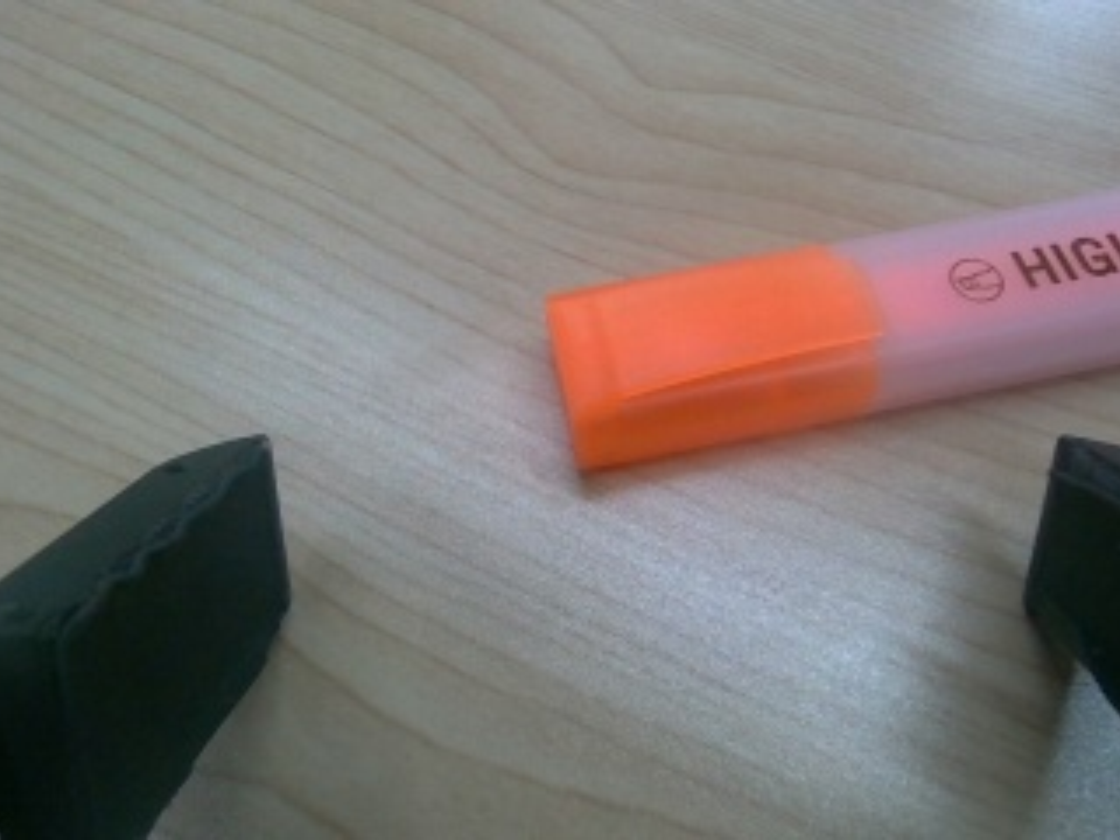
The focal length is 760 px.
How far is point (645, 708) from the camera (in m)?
0.090
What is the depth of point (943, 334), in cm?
9.9
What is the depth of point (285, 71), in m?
0.139
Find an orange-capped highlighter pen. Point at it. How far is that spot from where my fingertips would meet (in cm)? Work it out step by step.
Where the fingertips would meet: pixel (646, 463), depth: about 11.2 cm
Orange-capped highlighter pen: pixel (761, 344), depth: about 9.6 cm
Forward = object depth - fingertip depth = 9.6 - 11.2 = -1.6 cm
Right of the fingertips: about 1.3 cm
Down from the fingertips: about -1.6 cm
Total distance = sqrt(forward^2 + right^2 + down^2) = sqrt((-1.6)^2 + 1.3^2 + (-1.6)^2) = 2.6 cm
